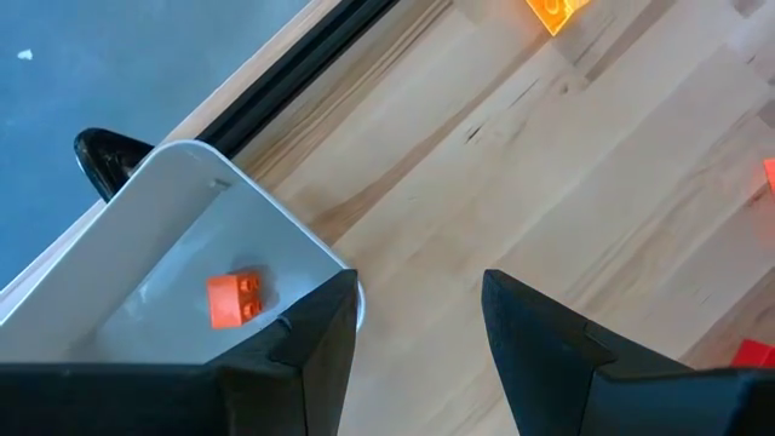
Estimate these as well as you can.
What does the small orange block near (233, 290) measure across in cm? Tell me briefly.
Looks like 3.1 cm.
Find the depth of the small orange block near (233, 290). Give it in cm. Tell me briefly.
Maybe 24.5 cm.
